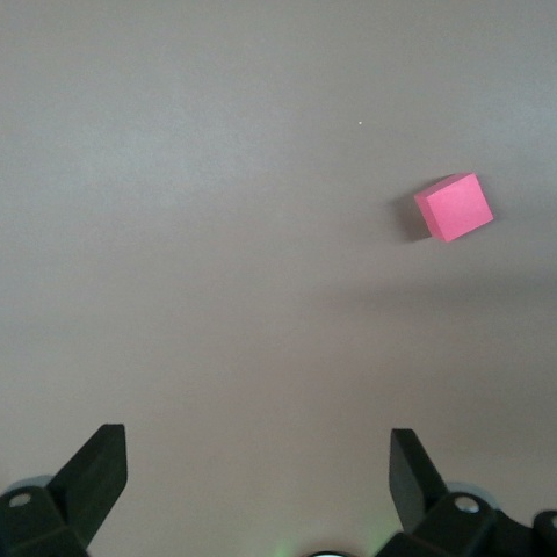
Q1. I need to point straight at the pink cube @ (x=454, y=208). How much left/right, how much up/down (cm)? A rough figure will do.
A1. right by 20 cm, up by 12 cm

Q2. How far is the pink cube @ (x=454, y=208) in front of your fingers, counting only the direction they point (cm)? A rough figure will do.
A2. around 36 cm

